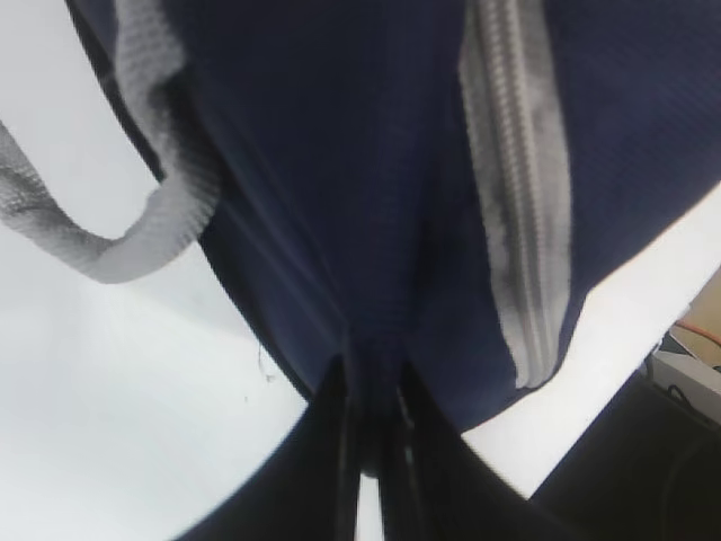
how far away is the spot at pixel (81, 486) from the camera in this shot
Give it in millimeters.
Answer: 291 mm
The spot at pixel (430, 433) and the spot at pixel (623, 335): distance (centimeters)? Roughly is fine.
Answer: 28 cm
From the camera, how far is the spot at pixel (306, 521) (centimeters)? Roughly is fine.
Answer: 6 cm
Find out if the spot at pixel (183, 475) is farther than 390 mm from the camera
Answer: no
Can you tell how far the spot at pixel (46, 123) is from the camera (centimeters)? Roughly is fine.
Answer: 27 cm
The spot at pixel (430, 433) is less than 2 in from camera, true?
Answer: no
